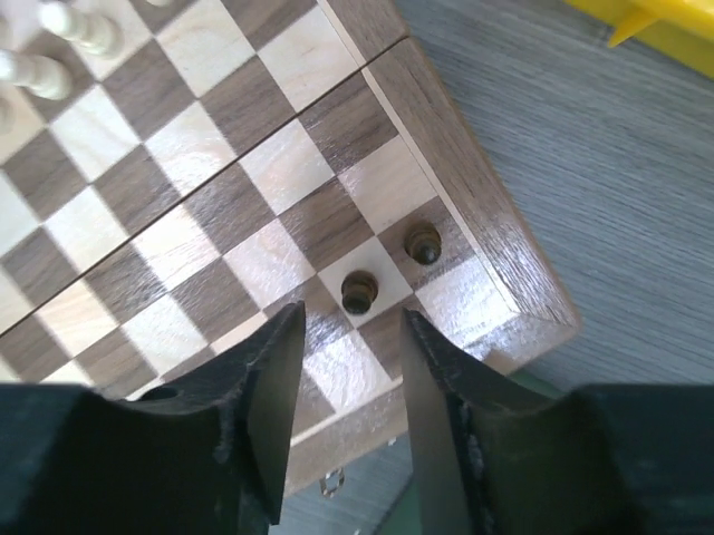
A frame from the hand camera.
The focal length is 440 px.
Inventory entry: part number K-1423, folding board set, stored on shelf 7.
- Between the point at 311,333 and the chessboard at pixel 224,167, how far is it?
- roughly 3.2 inches
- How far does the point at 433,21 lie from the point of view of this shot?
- It's about 7.4 inches away.
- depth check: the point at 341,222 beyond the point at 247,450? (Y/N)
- Y
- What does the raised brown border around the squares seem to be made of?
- Wood
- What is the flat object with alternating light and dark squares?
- It is a chessboard.
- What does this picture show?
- A black gripper is held over a checkered wooden game board with a few light and dark pieces on it, resting on a grey surface.
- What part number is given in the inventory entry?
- The part number is K-1423.
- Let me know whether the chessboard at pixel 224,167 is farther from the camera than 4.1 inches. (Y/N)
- Y
